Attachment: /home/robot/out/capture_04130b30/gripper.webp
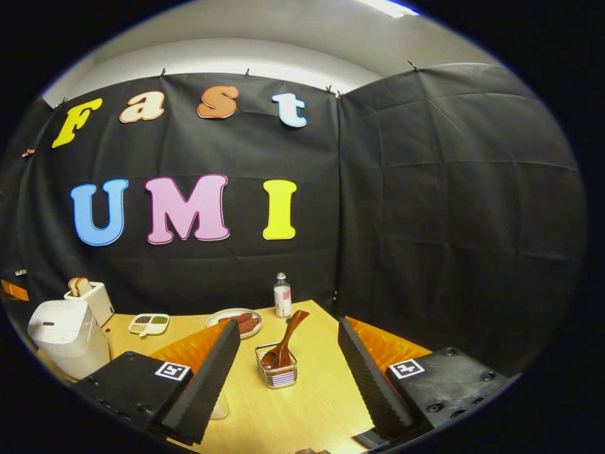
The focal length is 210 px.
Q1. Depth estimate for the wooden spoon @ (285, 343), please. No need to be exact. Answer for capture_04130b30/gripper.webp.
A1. Roughly 38 cm.

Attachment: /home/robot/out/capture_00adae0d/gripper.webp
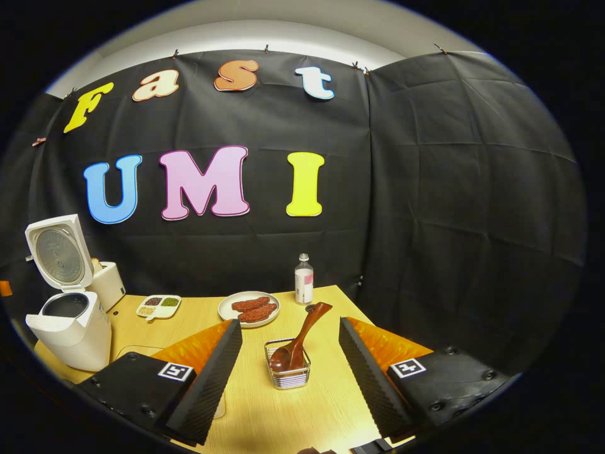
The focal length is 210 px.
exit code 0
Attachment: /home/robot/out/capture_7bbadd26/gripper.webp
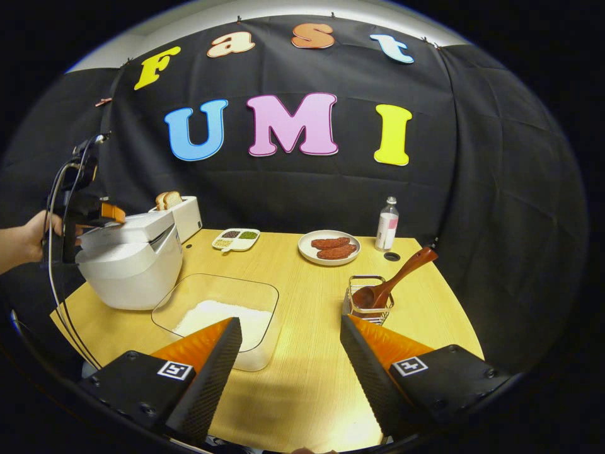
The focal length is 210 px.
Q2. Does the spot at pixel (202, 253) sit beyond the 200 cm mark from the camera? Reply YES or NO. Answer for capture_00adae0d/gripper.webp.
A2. NO

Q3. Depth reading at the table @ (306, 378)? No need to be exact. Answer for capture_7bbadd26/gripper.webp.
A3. Roughly 24 cm.

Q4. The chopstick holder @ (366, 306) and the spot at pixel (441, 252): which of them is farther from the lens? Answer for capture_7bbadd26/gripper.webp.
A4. The spot at pixel (441, 252), by depth.

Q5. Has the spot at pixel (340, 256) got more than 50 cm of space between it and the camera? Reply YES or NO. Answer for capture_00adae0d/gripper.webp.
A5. YES

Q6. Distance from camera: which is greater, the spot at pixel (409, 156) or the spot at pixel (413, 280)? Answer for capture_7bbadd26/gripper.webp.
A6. The spot at pixel (409, 156).

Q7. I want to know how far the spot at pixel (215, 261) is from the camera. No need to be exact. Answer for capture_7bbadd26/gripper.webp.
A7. About 59 cm from the camera.

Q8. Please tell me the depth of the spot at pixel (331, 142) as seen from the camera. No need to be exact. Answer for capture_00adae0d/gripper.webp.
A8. About 92 cm from the camera.

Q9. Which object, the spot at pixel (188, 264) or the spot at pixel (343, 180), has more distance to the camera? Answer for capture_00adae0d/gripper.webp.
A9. It would be the spot at pixel (343, 180).

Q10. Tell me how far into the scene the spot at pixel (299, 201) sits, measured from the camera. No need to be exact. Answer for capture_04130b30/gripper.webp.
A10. I'd say 105 cm.

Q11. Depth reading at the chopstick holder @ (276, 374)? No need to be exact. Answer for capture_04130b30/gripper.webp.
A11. The camera is 30 cm from the chopstick holder @ (276, 374).

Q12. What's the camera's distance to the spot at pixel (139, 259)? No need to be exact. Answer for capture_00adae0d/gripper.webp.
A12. Depth: 64 cm.

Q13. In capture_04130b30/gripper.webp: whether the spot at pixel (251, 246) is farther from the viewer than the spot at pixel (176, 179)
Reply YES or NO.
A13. YES

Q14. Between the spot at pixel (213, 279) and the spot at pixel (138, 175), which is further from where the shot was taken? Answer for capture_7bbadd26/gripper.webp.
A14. That's the spot at pixel (138, 175).

